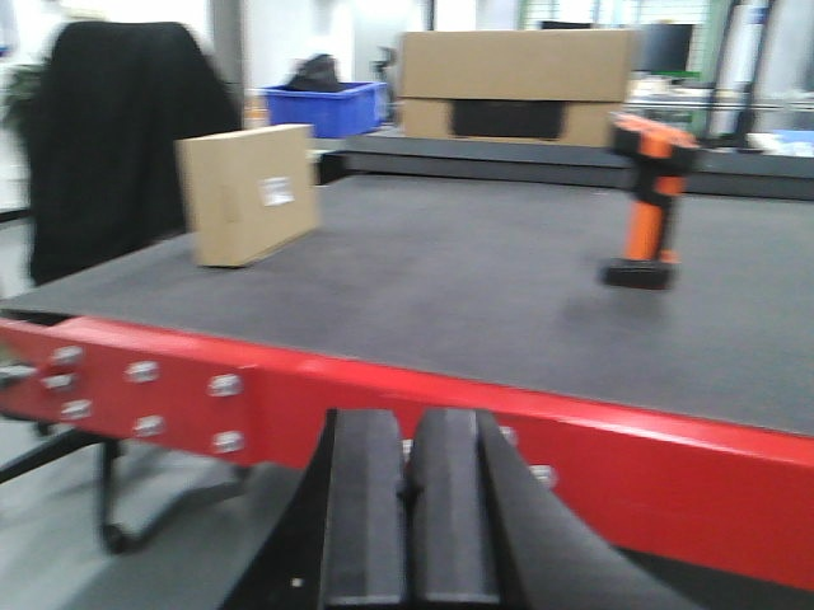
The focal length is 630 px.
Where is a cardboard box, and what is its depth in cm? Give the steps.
Position in the image: (249, 193)
Edge pixels: (242, 132), (259, 257)
Size in the image = √((259 - 242)² + (257 - 132)²) = 126 px
Physical size ≈ 15.3 cm
Depth = focal length · physical size / size in the image = 630 · 15.3 / 126 = 76.5 cm
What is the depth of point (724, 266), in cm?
76.9
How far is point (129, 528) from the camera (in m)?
1.826
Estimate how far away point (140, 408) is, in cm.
53.6
